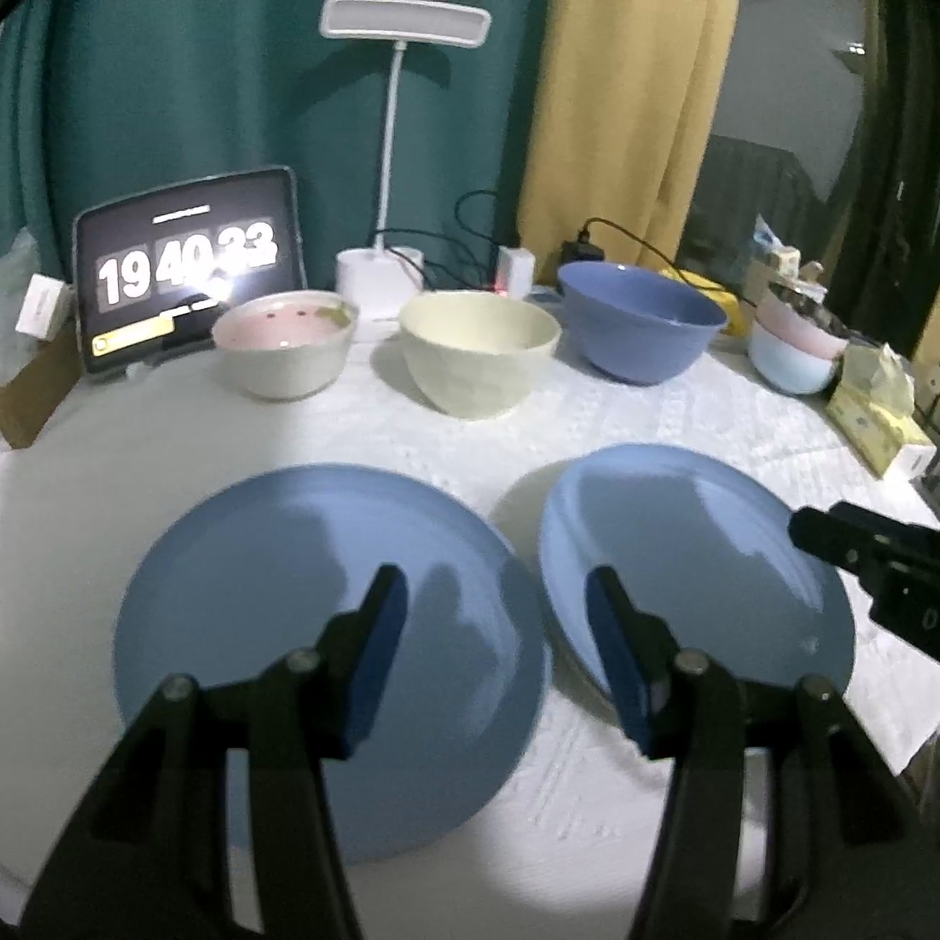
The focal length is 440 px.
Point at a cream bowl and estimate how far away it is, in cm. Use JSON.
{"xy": [486, 334], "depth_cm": 36.6}
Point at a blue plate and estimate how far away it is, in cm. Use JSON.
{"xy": [244, 582], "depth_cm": 18.4}
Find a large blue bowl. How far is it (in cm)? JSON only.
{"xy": [638, 325], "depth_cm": 32.1}
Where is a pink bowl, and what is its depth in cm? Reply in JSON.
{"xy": [779, 318], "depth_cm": 37.6}
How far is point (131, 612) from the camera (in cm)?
14.2
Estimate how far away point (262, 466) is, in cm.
25.8
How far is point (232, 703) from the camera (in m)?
0.066
